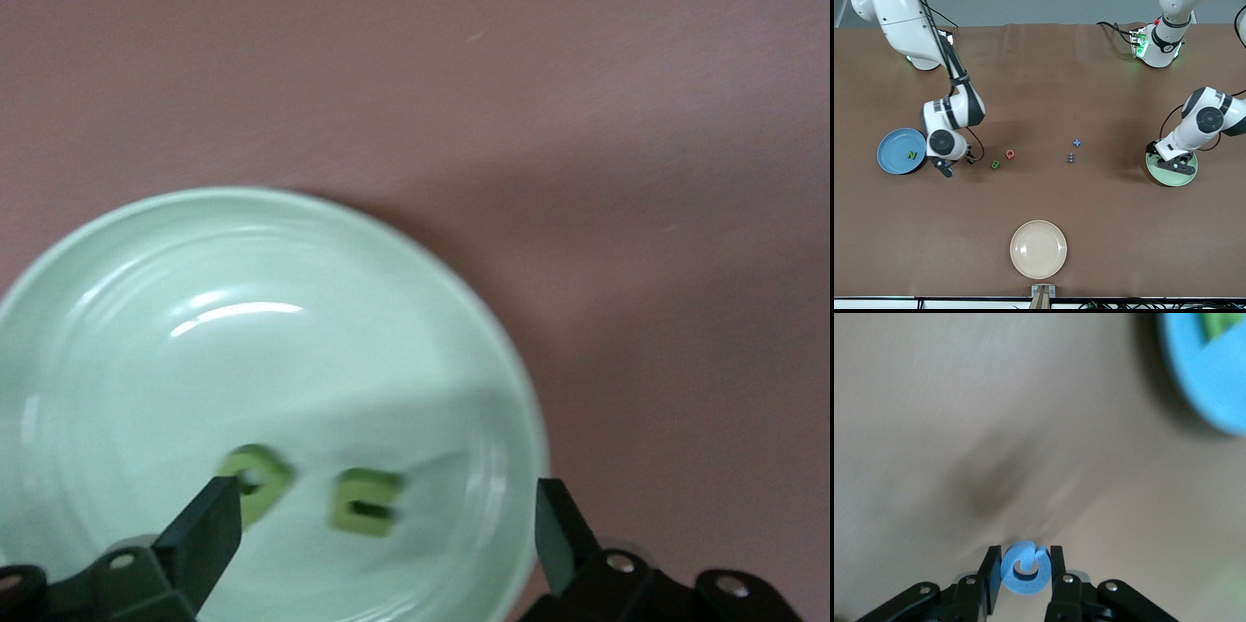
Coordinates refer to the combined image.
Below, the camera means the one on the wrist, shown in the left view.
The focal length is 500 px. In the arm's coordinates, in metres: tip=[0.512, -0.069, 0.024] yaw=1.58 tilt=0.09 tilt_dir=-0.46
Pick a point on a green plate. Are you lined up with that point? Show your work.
Green plate: at (391, 287)
Spot straight below the gripper: (394, 469)
Gap right in the image ≈ 0.001 m
Gap up in the image ≈ 0.070 m
Image right, in the arm's axes = (cos(yaw), sin(yaw)) = (cos(1.58), sin(1.58)) = (-0.009, 1.000)
Image up, in the arm's axes = (-sin(yaw), cos(yaw)) = (-1.000, -0.009)
Move = gap right * image right + gap up * image up = 0.001 * (-0.009, 1.000) + 0.070 * (-1.000, -0.009) = (-0.070, 0.000) m
New position = tip + move = (0.512, -0.069) + (-0.070, 0.000) = (0.442, -0.069) m
Length of the move = sqrt((-0.070)^2 + 0.000^2) = 0.070 m
Lined up (within 0.02 m)? 0.070 >= 0.02, so no
